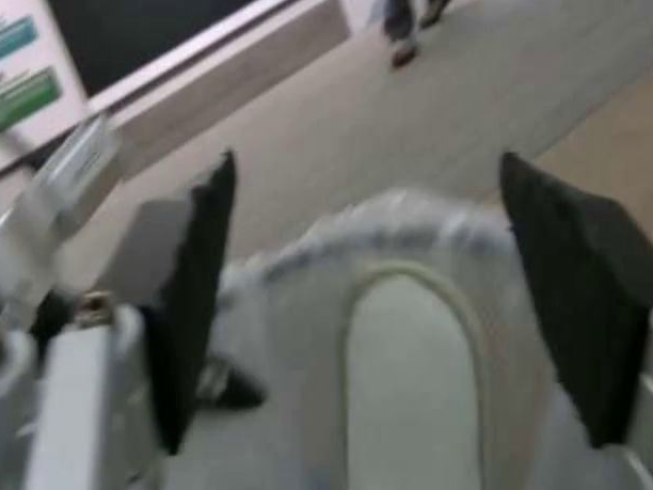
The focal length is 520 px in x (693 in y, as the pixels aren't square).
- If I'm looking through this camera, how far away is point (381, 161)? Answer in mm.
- 1437 mm
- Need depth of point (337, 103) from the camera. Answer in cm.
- 214.7 cm
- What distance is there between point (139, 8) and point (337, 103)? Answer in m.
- 3.720 m
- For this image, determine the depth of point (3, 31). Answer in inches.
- 193.9 in
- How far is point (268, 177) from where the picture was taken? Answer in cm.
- 184.8 cm
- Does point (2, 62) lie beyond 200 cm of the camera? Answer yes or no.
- Yes
